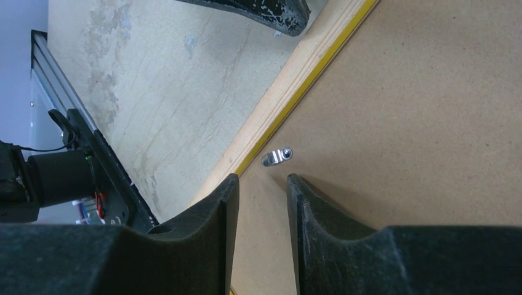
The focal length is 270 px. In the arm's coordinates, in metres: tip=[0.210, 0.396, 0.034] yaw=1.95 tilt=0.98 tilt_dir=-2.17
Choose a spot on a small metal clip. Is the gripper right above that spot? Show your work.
Small metal clip: pixel (277, 157)
Going straight down, the gripper lands at: (278, 174)
Error right in the image ≈ 0.000 m
Error up in the image ≈ 0.011 m
Image right, in the arm's axes = (cos(yaw), sin(yaw)) = (cos(1.95), sin(1.95)) = (-0.370, 0.929)
Image up, in the arm's axes = (-sin(yaw), cos(yaw)) = (-0.929, -0.370)
Move = error right × image right + error up × image up = 0.000 × (-0.370, 0.929) + 0.011 × (-0.929, -0.370) = (-0.010, -0.004) m
New position = tip + move = (0.210, 0.396) + (-0.010, -0.004) = (0.200, 0.392) m
Distance to move = √((-0.010)² + (-0.004)²) = 0.011 m
Lined up (within 0.02 m)? 0.011 < 0.02, so yes
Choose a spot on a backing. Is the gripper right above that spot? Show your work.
Backing: pixel (418, 123)
Going straight down, the gripper lands at: (278, 174)
Error right in the image ≈ 0.073 m
Error up in the image ≈ 0.031 m
Image right, in the arm's axes = (cos(yaw), sin(yaw)) = (cos(1.95), sin(1.95)) = (-0.370, 0.929)
Image up, in the arm's axes = (-sin(yaw), cos(yaw)) = (-0.929, -0.370)
Move = error right × image right + error up × image up = 0.073 × (-0.370, 0.929) + 0.031 × (-0.929, -0.370) = (-0.056, 0.056) m
New position = tip + move = (0.210, 0.396) + (-0.056, 0.056) = (0.154, 0.452) m
Distance to move = √((-0.056)² + 0.056²) = 0.079 m
Lined up (within 0.02 m)? 0.079 ≥ 0.02, so no
